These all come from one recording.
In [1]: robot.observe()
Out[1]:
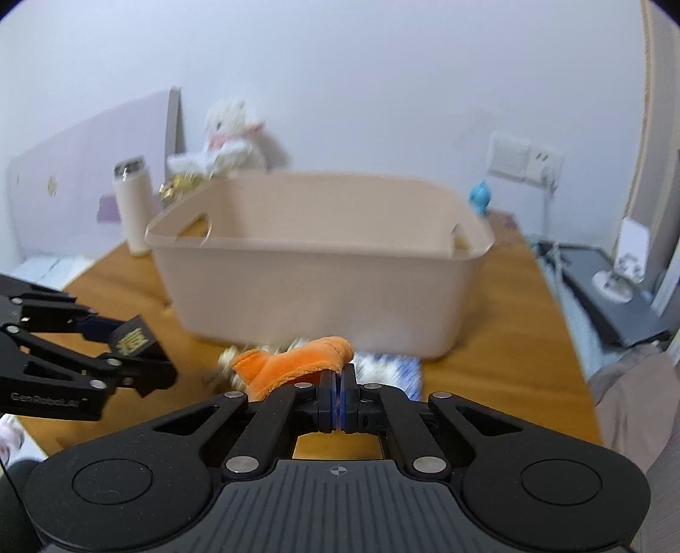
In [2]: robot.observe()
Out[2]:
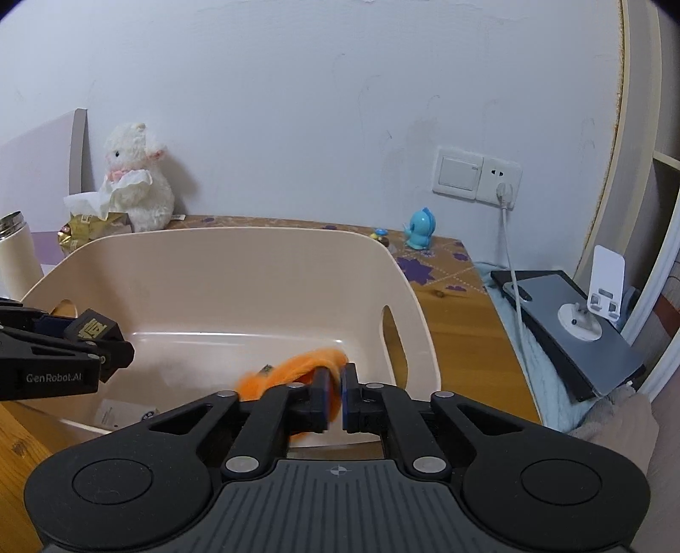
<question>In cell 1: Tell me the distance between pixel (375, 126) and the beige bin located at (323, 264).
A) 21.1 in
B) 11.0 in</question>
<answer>A</answer>
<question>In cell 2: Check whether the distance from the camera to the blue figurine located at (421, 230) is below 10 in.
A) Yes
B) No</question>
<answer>B</answer>
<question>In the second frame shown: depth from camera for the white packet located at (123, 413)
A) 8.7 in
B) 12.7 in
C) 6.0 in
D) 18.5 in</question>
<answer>A</answer>
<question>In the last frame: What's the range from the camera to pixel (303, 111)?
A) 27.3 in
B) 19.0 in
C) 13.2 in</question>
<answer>B</answer>
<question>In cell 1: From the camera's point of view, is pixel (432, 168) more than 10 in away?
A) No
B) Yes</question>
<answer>B</answer>
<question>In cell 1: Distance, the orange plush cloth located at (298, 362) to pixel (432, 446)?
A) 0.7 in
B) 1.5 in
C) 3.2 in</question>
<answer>C</answer>
